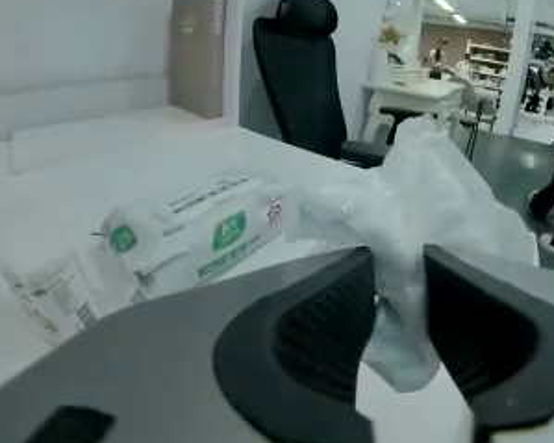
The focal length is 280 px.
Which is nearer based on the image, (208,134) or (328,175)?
(328,175)

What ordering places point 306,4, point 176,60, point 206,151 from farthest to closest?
point 306,4 > point 176,60 > point 206,151

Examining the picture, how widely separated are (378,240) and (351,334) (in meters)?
0.036

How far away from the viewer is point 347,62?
1.089 meters

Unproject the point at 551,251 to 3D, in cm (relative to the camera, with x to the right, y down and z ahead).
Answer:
(139.0, 29.8, 108.3)

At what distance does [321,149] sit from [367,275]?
0.814m

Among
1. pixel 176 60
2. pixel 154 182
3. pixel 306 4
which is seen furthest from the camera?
pixel 306 4

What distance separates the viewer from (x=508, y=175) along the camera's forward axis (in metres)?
1.793

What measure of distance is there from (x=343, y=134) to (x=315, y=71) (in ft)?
0.875

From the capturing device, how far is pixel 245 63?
752mm

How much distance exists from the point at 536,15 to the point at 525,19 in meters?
0.335

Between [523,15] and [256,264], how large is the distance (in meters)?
3.763

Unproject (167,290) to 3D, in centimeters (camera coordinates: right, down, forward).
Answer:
(-8.1, 5.2, 22.7)

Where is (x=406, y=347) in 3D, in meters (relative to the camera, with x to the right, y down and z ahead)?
(0.050, 0.058, 0.116)

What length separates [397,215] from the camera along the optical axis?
0.104 meters

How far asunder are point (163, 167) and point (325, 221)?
0.368 meters

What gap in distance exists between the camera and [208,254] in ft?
0.773

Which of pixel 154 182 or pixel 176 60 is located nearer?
pixel 154 182

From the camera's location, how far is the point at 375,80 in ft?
4.154

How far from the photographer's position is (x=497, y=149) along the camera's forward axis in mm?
2247

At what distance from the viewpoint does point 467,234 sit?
0.098m

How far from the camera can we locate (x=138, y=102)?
0.639m

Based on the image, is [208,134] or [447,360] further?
[208,134]
